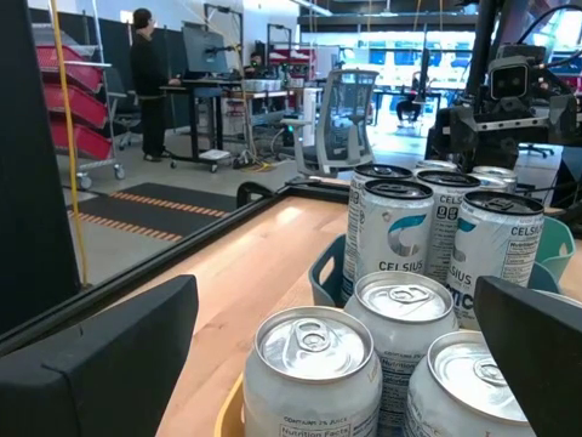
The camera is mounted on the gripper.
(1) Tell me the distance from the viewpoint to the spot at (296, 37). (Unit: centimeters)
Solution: 434.2
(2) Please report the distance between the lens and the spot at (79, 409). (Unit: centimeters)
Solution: 6.2
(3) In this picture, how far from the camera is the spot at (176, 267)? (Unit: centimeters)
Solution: 55.2
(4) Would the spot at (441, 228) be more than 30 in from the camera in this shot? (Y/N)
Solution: N
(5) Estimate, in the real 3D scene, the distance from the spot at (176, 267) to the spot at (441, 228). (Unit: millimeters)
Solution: 379
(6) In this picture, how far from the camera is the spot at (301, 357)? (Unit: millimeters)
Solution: 172
